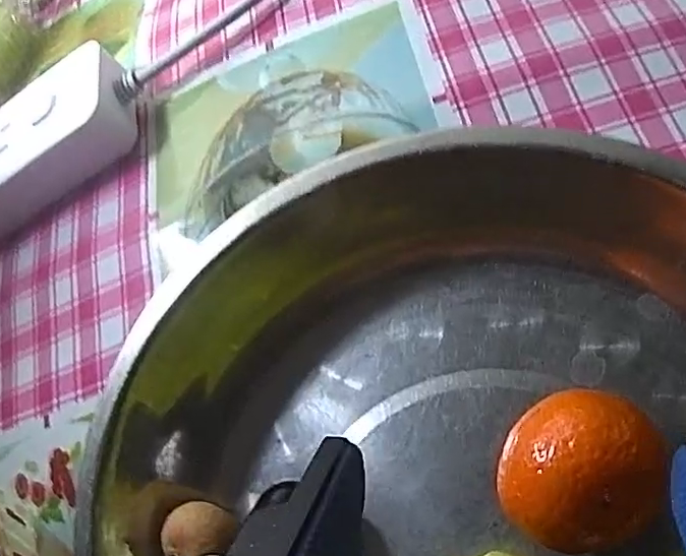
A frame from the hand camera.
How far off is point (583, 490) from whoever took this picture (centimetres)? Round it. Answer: 12 cm.
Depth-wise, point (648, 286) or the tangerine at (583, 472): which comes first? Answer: The tangerine at (583, 472).
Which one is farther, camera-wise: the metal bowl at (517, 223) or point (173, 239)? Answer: Point (173, 239).
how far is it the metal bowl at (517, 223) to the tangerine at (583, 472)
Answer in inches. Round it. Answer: 3 in.
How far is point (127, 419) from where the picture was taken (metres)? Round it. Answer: 0.17 m.
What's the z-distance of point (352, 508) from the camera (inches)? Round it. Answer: 4 in.
